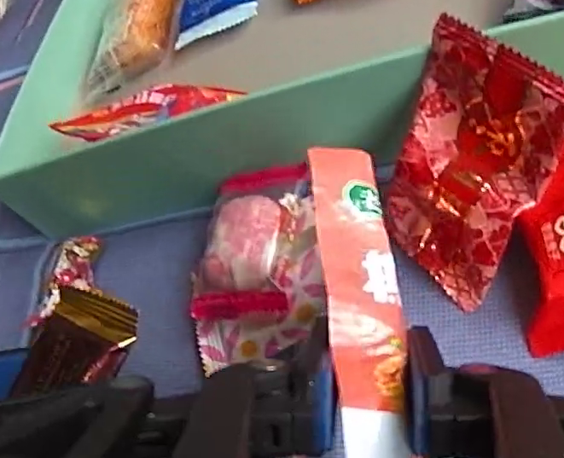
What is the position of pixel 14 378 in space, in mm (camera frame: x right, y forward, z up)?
(-101, 218, -56)

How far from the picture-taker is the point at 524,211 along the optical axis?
0.195m

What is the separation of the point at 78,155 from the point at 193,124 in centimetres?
6.1

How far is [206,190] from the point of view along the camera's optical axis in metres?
0.282

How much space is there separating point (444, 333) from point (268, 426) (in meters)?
0.126

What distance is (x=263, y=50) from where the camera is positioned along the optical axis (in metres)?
0.329

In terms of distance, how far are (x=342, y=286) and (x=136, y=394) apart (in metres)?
0.057

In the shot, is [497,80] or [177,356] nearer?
[497,80]

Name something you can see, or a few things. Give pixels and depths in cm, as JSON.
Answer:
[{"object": "red patterned packet", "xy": [477, 151], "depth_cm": 19.5}, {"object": "long orange-red stick packet", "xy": [362, 294], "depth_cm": 13.4}]

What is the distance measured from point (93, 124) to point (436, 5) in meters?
0.181

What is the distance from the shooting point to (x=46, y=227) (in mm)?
323

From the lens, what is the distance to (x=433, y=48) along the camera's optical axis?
0.651 feet

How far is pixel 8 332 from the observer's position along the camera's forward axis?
31.3cm

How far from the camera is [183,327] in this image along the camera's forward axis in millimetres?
261

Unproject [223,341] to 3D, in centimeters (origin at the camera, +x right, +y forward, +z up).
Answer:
(-2.2, 23.6, -4.2)

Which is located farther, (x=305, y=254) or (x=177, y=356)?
(x=177, y=356)

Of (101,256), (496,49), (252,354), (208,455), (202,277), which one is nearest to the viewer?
(208,455)

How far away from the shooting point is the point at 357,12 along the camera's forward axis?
31.2cm
